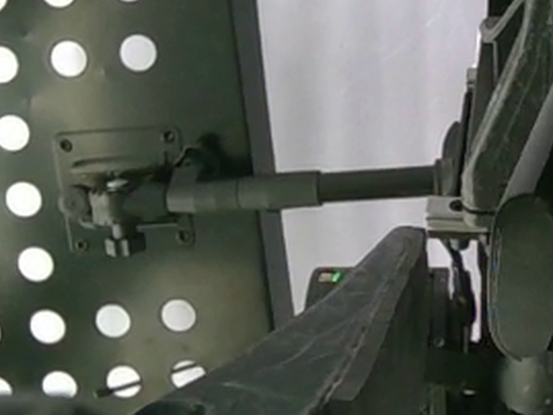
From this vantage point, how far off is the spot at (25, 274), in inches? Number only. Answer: 24.9
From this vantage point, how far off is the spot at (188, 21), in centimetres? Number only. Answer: 56.9
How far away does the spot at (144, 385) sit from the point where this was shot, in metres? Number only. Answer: 0.632
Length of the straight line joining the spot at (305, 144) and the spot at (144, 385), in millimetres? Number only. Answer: 215
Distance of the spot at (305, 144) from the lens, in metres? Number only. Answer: 0.719
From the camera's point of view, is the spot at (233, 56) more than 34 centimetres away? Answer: yes
